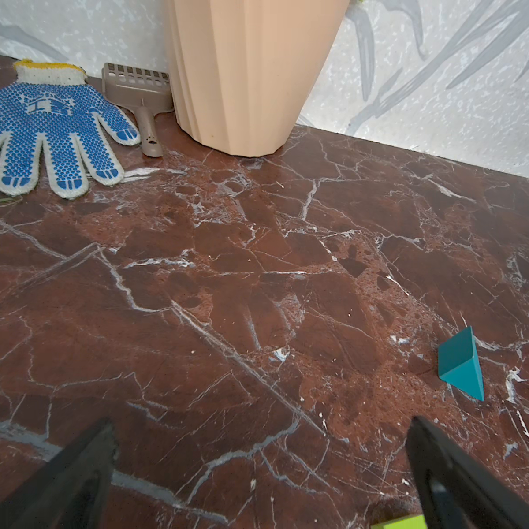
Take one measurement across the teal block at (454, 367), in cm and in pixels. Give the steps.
Actual size ≈ 3.2 cm
Endpoints: (438, 370), (479, 363)
Size in pixels = √((479 − 438)² + (370 − 363)²) = 42 px
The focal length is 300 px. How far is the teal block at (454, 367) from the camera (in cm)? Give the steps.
Depth = focal length × actual size / size in pixels = 300 × 3.2 / 42 = 22.9 cm
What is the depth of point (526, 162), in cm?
60.6
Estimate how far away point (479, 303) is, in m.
0.321
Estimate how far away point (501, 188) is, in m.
0.520
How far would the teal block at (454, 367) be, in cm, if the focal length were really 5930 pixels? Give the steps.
Depth = focal length × actual size / size in pixels = 5930 × 3.2 / 42 = 451.8 cm
